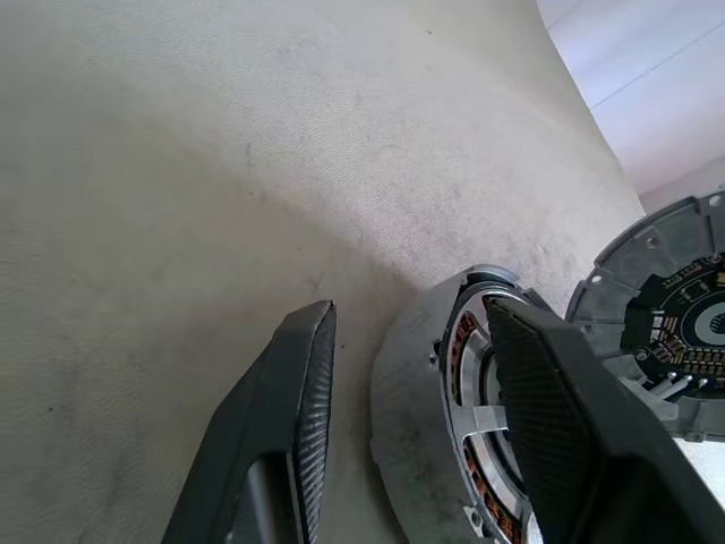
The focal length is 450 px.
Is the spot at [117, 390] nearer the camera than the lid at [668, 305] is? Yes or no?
yes
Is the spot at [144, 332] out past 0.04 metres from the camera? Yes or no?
yes
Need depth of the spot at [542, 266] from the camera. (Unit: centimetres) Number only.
24
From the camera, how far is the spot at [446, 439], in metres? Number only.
0.10
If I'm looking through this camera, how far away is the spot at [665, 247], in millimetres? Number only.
139
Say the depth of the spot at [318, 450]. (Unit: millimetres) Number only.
76
